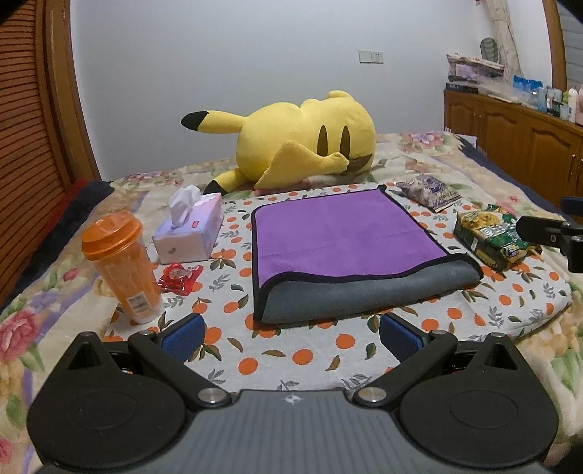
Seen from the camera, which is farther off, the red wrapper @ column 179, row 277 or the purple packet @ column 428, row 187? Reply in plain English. The farther one is the purple packet.
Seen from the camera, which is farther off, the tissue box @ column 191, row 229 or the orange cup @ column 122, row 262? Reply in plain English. The farther one is the tissue box.
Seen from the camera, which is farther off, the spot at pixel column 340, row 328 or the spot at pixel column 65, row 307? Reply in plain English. The farther one is the spot at pixel column 65, row 307.
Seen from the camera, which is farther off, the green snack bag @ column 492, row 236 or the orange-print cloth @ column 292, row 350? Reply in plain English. The farther one is the green snack bag.
